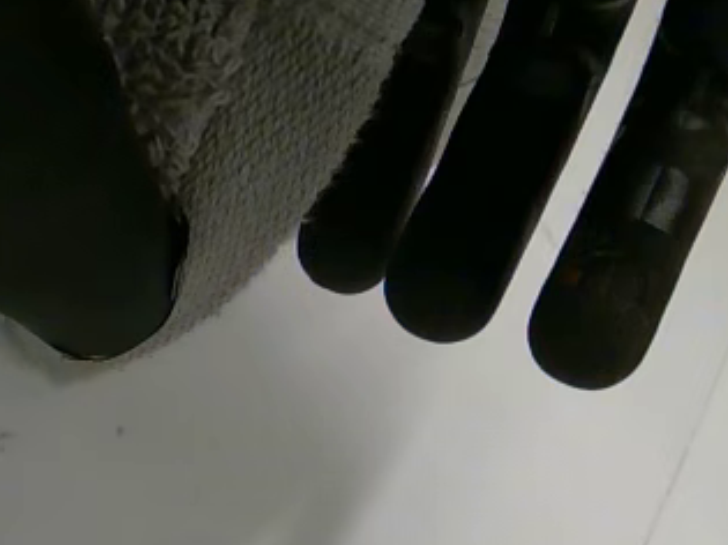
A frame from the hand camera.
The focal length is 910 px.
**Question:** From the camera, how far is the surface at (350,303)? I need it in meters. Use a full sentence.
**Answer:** In camera coordinates, the surface at (350,303) has a depth of 0.241 m.

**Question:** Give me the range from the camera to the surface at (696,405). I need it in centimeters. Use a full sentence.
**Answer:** Looking through the camera, the surface at (696,405) is about 33.6 cm away.

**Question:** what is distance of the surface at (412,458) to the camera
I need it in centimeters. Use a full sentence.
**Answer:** The range from the camera to the surface at (412,458) is 22.7 cm.

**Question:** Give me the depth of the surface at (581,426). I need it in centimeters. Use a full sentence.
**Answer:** Measured from the camera, the surface at (581,426) is 28.2 cm away.

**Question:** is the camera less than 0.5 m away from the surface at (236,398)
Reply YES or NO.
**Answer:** YES

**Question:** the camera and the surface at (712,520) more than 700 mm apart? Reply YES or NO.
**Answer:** NO

